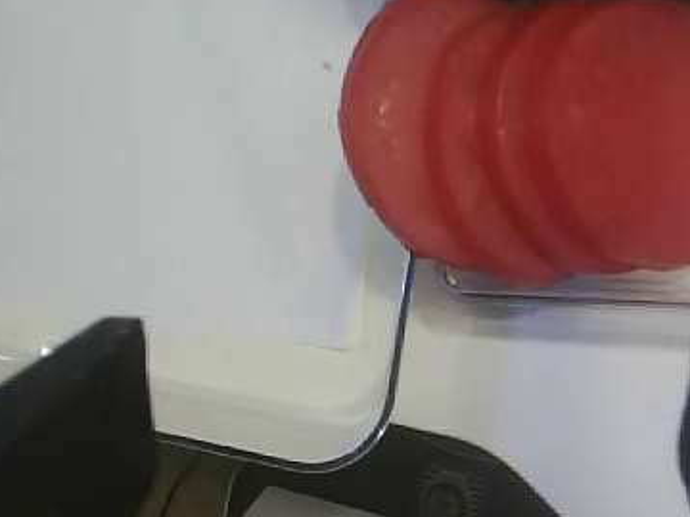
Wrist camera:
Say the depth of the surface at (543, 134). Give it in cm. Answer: 24.7 centimetres
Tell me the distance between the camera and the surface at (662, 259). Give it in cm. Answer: 25.4 centimetres
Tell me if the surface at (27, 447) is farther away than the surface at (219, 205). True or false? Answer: False
